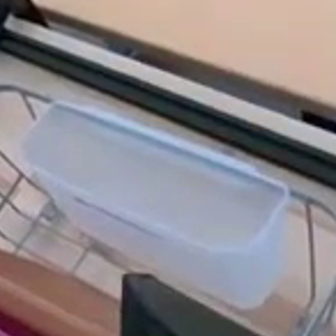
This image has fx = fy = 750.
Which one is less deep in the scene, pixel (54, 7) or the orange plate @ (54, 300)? orange plate @ (54, 300)
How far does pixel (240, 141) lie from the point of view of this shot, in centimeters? 68.7
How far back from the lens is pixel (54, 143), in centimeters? 56.0
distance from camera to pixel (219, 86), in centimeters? 75.5
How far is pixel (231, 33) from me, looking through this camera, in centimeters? 75.8
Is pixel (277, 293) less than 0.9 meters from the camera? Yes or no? yes
